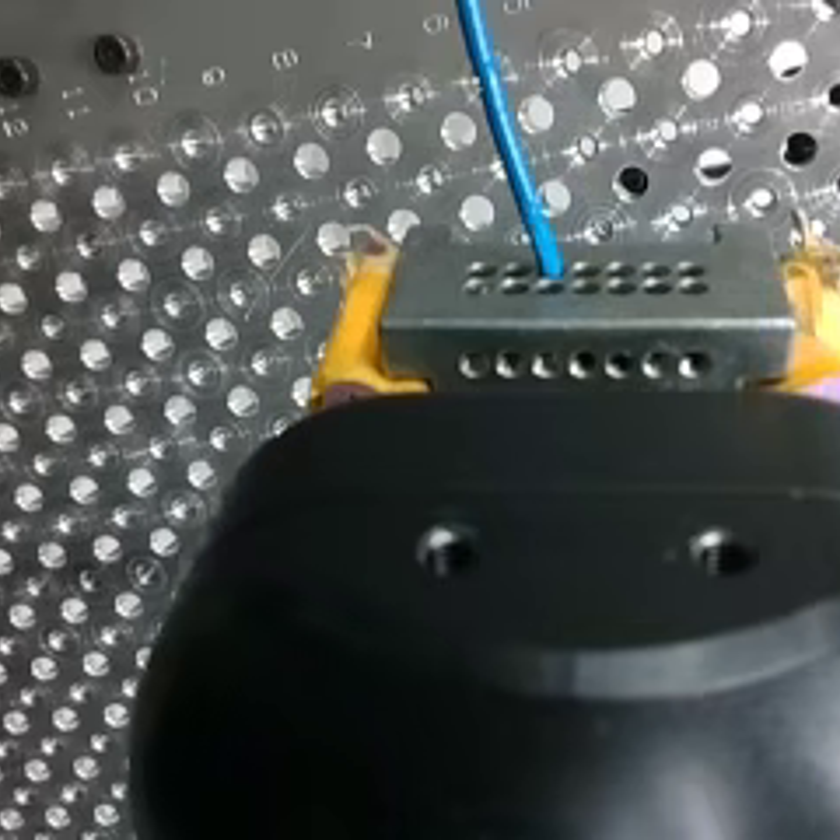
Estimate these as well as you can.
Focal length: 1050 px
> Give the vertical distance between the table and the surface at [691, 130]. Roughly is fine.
Approximately 0 cm.
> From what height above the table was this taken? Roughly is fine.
Approximately 26 cm.
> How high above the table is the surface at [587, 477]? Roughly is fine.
Approximately 19 cm.
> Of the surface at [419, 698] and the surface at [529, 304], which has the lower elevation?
The surface at [529, 304].
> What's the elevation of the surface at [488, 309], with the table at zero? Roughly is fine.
Approximately 15 cm.
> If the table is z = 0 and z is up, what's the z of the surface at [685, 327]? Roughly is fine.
Approximately 15 cm.
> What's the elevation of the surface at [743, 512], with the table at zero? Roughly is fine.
Approximately 19 cm.
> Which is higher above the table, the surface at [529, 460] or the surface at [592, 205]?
The surface at [529, 460].
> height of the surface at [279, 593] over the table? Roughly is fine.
Approximately 20 cm.
